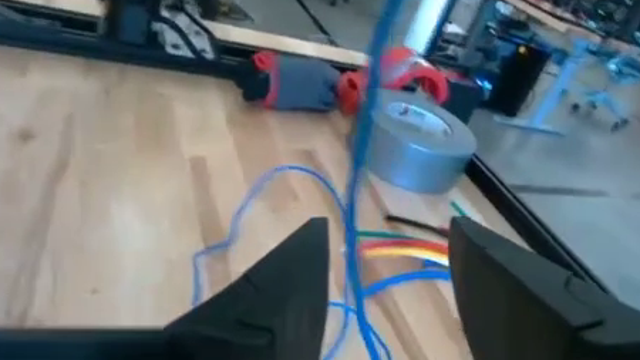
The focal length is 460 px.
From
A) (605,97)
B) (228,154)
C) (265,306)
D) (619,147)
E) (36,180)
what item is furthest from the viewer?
(605,97)

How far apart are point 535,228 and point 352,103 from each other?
24.7 cm

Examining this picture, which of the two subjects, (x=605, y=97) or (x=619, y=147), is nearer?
(x=619, y=147)

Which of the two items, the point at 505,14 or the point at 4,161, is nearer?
the point at 4,161

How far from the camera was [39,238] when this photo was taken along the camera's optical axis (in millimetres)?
288

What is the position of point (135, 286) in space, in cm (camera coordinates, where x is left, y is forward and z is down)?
(10.9, 28.0, 6.3)

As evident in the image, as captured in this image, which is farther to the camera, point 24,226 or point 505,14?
point 505,14

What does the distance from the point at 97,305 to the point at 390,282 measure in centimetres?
19.5

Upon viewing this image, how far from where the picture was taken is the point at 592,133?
11.775 feet

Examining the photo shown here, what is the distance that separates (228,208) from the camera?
1.189 ft

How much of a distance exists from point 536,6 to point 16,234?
3.27 metres

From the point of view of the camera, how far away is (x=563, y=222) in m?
2.25

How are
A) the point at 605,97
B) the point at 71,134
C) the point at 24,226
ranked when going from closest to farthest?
the point at 24,226 < the point at 71,134 < the point at 605,97

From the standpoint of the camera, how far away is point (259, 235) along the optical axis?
34.8 cm

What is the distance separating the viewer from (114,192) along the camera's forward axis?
1.108ft

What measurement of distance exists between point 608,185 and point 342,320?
3.08 m

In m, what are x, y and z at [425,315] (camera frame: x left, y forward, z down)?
(-0.077, 0.332, 0.098)

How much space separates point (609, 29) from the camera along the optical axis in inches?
119.19

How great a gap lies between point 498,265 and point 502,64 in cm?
344.9

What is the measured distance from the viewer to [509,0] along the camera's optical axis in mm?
2986

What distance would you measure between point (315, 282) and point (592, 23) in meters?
3.66

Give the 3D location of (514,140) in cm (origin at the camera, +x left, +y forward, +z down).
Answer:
(-128.9, 295.9, -26.5)

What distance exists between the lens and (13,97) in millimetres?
391
